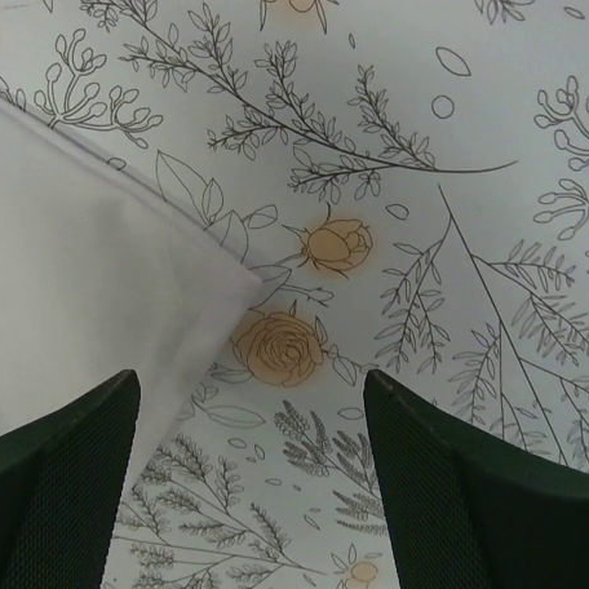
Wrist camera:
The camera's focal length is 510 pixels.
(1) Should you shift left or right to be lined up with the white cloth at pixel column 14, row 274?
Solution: Left
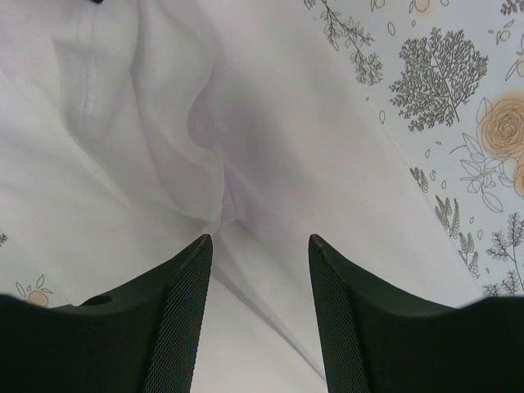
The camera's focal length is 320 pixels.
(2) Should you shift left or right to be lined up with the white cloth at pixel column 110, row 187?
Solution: Left
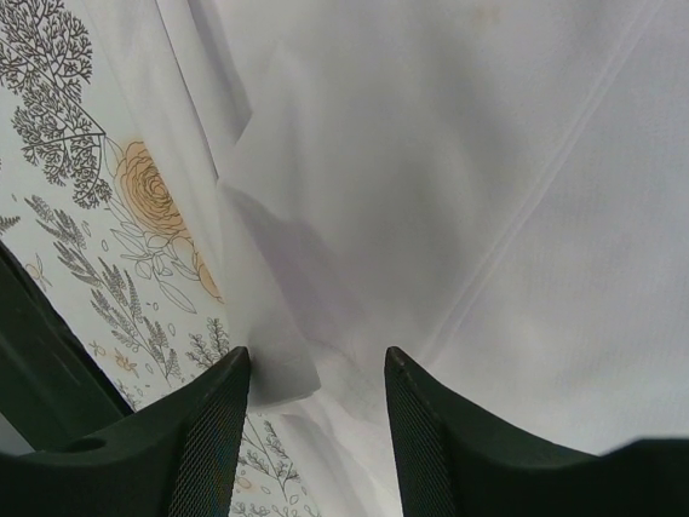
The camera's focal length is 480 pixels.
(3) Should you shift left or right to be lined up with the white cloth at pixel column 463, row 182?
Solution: Right
